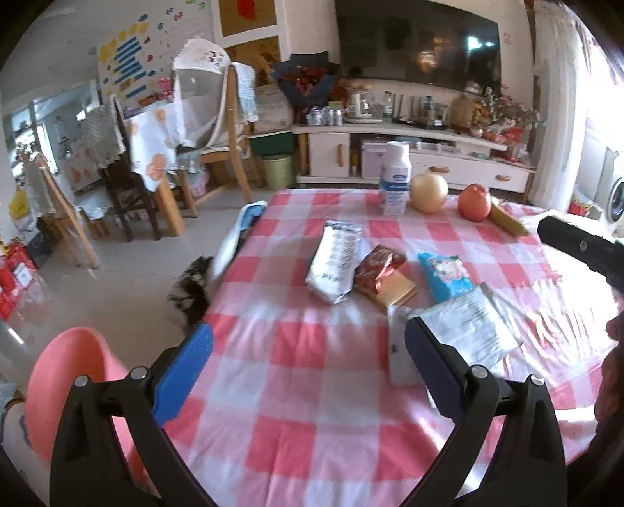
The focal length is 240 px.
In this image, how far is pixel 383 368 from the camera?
0.212m

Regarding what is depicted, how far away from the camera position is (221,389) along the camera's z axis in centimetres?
20.4

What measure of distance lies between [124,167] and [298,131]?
1047 mm

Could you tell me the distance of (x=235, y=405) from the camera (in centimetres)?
19.1

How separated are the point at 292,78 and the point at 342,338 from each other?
147.3cm

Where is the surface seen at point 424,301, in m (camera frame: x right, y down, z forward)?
(0.145, 0.059, 0.271)

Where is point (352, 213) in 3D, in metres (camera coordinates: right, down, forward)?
(0.083, -0.080, 0.447)

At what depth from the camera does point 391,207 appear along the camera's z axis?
1.382 feet

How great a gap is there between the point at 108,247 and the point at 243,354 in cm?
183.0

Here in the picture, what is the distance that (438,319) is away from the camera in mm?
202

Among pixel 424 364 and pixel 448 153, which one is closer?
pixel 424 364

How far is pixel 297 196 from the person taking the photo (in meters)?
0.525

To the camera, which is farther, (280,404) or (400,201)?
(400,201)

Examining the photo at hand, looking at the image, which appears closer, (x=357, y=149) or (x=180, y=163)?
(x=180, y=163)

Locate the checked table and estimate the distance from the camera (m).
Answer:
[296, 389], 0.203 m

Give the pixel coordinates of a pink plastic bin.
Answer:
(66,374)

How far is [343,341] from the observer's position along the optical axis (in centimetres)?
24.1

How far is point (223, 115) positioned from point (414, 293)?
49.96 inches

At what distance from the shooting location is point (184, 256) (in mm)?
1162
